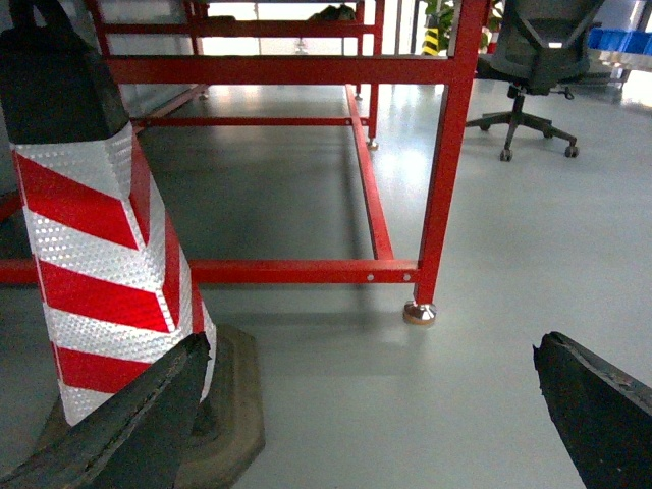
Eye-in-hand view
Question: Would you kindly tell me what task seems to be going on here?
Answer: No clear task is visible, as the gripper is open and does not appear to be holding anything.

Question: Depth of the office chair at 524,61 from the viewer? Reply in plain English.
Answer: It's about 181 centimeters away.

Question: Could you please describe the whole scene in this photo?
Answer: The photo shows an indoor space with a smooth grey-green floor and a red metal frame standing on it. A post with red and white diagonal stripes and a black top stands on a dark base at the left, and a dark seat on wheels is in the background at the right. Two dark gripper fingers reach in from the lower edges of the view.

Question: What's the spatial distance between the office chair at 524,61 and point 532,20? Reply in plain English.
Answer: 16 centimeters

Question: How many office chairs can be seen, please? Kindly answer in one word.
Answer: One

